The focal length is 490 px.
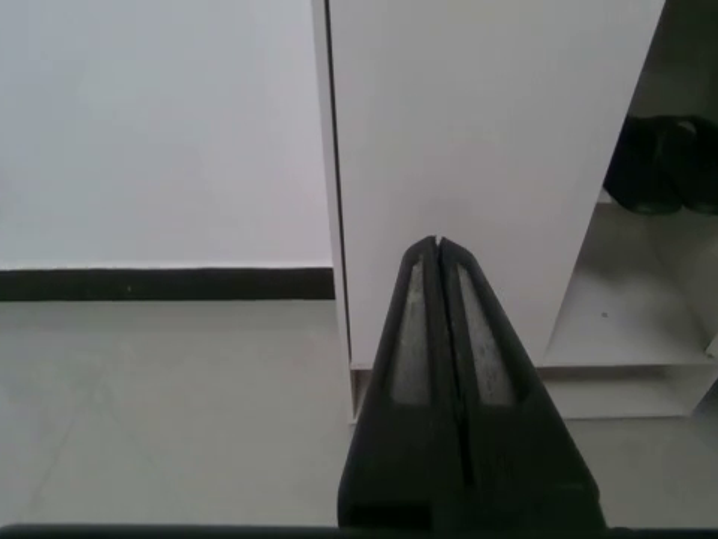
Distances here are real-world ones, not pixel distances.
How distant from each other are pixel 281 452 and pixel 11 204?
0.536m

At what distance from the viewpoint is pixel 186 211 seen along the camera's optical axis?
2.487 feet

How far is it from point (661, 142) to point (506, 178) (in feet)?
0.840

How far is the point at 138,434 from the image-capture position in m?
0.697

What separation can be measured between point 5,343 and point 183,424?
1.144 ft

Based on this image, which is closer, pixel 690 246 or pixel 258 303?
pixel 690 246

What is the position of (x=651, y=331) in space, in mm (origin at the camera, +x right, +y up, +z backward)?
(384, -81, -615)

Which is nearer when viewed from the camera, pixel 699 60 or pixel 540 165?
pixel 540 165

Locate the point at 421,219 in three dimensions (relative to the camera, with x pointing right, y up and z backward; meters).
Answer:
(0.056, 0.045, -0.436)

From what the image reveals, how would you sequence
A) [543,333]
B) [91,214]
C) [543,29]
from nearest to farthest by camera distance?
[543,29]
[543,333]
[91,214]

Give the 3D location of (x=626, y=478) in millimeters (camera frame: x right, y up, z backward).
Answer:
(350, -274, -614)

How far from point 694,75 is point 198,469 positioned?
0.818 m

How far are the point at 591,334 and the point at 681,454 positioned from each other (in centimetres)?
21.5

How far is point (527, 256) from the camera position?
0.469 metres

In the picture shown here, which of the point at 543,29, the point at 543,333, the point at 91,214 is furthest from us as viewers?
the point at 91,214

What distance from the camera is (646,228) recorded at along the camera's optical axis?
0.735 meters

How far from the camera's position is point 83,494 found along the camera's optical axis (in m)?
0.643

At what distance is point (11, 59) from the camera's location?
2.055ft

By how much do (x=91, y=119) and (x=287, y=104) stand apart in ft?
0.843

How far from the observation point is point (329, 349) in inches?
30.52

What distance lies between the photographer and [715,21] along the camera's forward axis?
563 millimetres

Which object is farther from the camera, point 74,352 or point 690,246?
point 74,352

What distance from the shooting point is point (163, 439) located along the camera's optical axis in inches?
27.10
